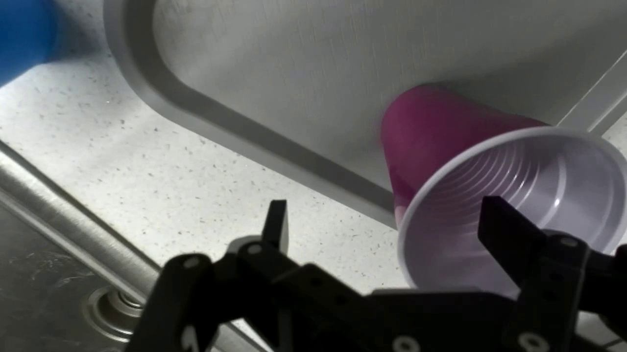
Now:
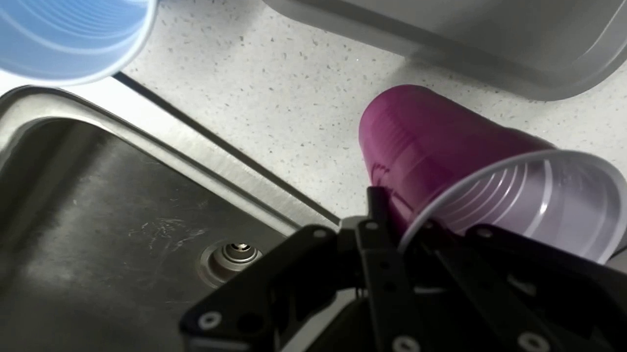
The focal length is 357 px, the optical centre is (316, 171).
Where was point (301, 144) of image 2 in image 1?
[179, 232]
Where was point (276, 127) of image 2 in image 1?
[152, 211]
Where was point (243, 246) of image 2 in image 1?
hidden
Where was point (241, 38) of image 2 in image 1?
[122, 121]
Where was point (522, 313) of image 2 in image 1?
on the gripper
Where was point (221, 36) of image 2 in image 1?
[99, 115]
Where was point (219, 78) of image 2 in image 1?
[94, 154]
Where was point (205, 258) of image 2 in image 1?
[94, 299]
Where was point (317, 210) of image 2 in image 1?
hidden
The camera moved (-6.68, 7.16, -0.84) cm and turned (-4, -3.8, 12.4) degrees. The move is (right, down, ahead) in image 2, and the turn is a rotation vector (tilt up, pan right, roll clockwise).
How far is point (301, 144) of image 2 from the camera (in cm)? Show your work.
Match in image 1: (179, 232)
Lens distortion: small
Corrected for the turn = (179, 232) rotated by (4, 3.8, -12.4) degrees = (220, 230)
Disparity in y = 230 − 144 = 86 px
Pixels from centre = 230 − 171 = 59 px
Depth = (focal length × move down − pixels from centre × move ahead) ÷ disparity = (357 × 7.16 − 59 × (-0.84)) ÷ 86 = (2556.12 − (-49.56)) ÷ 86 = 2605.68 ÷ 86 = 30.3 cm
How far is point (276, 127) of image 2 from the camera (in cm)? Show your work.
Match in image 1: (152, 211)
Lens distortion: small
Corrected for the turn = (152, 211) rotated by (4, 3.8, -12.4) degrees = (190, 216)
Disparity in y = 216 − 127 = 89 px
Pixels from centre = 216 − 171 = 45 px
Depth = (focal length × move down − pixels from centre × move ahead) ÷ disparity = (357 × 7.16 − 45 × (-0.84)) ÷ 89 = (2556.12 − (-37.8)) ÷ 89 = 2593.92 ÷ 89 = 29.1 cm
